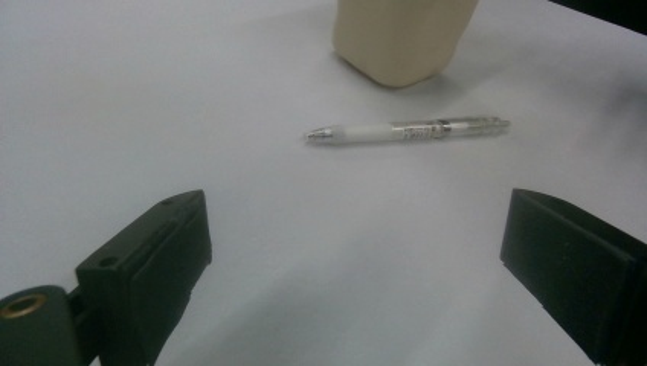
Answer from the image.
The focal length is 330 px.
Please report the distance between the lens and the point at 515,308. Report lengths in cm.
14.7 cm

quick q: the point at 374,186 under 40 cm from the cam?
yep

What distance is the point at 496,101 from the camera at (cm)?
27.0 cm

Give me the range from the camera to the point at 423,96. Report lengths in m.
0.256 m

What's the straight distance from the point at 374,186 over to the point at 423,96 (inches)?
4.4 in

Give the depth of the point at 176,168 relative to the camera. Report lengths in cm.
17.3 cm

